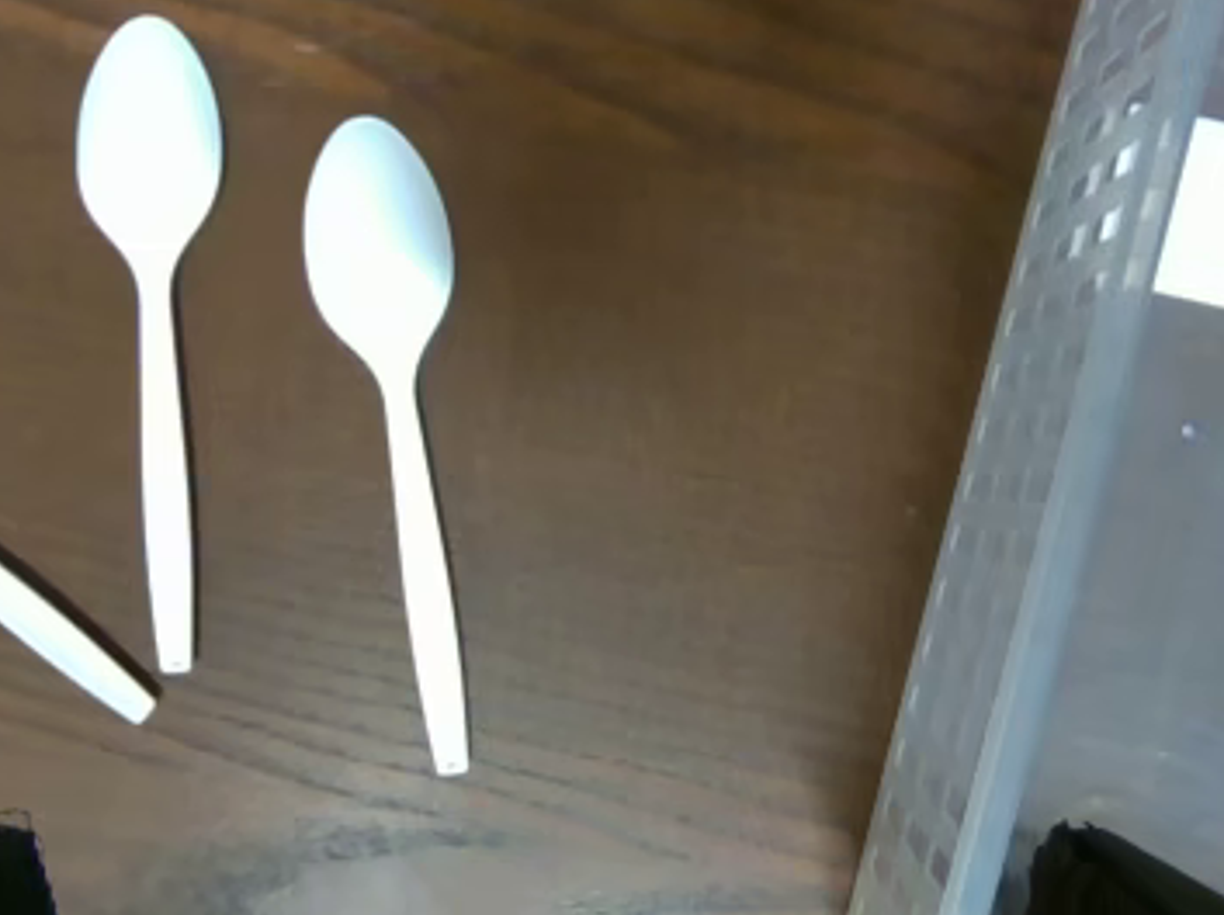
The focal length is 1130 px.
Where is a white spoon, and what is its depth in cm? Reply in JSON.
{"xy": [150, 140], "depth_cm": 28.5}
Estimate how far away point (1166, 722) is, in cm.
28.4
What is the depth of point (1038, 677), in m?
0.202
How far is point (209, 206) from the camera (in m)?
0.287
